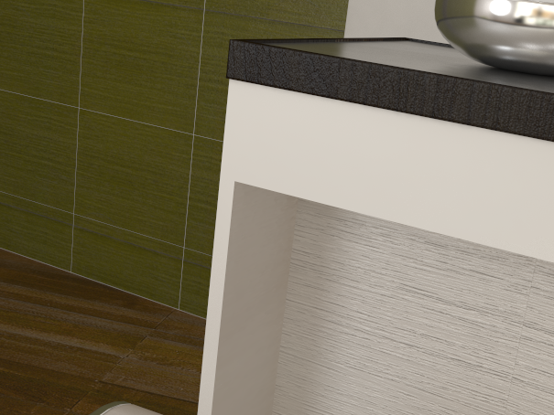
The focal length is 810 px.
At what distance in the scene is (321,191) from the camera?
3.56 feet

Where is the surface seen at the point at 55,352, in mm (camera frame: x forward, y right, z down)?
(2597, -695, 456)

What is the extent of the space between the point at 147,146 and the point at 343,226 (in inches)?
68.4

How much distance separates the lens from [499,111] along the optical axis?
94 cm

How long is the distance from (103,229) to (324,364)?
6.22ft

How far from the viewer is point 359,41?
1437 millimetres

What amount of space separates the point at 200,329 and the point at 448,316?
67.8 inches

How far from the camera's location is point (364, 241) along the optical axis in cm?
130

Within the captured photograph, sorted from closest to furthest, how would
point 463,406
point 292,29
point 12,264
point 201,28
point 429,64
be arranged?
point 429,64 → point 463,406 → point 292,29 → point 201,28 → point 12,264

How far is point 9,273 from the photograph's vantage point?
3169mm

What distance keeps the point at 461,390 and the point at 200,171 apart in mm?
1719

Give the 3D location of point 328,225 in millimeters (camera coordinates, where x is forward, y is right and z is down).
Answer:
(1323, 84, 29)

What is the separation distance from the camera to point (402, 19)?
93.4 inches

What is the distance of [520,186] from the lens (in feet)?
3.12

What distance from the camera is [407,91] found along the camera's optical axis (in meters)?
0.99

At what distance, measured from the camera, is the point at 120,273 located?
3.11 metres

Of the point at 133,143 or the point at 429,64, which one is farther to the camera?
the point at 133,143

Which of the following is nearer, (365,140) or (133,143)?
(365,140)

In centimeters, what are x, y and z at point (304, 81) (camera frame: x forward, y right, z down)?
(106, 4, -16)

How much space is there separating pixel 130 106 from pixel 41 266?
2.62 feet

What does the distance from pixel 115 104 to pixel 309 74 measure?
79.6 inches

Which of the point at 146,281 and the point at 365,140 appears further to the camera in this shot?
the point at 146,281

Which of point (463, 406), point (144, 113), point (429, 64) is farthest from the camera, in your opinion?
point (144, 113)
